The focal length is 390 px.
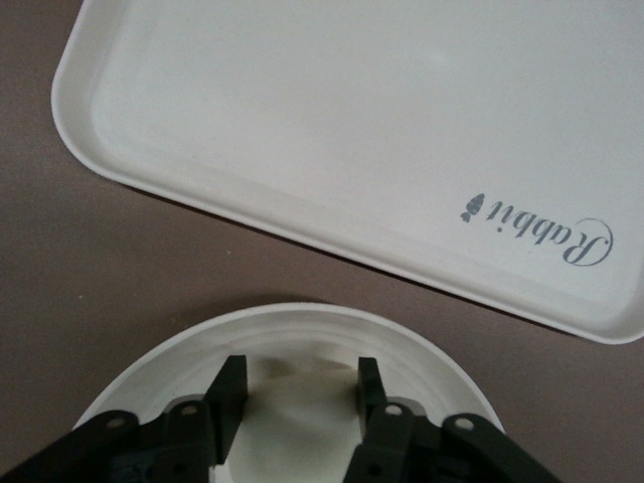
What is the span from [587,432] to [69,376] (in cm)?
25.0

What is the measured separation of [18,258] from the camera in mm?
161

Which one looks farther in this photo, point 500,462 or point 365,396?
point 365,396

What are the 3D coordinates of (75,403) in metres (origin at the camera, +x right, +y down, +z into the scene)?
(-0.105, 0.066, 0.163)

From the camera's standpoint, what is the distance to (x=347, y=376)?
0.492 ft

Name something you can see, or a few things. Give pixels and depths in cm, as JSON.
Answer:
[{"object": "small pale cream oblong bun", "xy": [299, 415], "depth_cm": 14.0}]

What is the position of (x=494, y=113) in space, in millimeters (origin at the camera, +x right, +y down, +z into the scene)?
(86, -67, 196)

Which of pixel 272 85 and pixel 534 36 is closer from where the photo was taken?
pixel 272 85

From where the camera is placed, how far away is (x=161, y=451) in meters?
0.093

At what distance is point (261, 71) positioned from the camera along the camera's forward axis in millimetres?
177

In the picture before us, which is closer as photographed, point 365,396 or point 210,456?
point 210,456

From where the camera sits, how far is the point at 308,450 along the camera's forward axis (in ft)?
0.452

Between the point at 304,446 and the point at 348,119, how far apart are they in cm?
14.0

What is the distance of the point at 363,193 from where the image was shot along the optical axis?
184 mm

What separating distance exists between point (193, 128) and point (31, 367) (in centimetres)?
12.1

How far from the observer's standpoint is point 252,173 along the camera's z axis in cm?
17.5

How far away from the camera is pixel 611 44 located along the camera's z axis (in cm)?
20.8

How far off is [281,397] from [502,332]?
4.63 inches
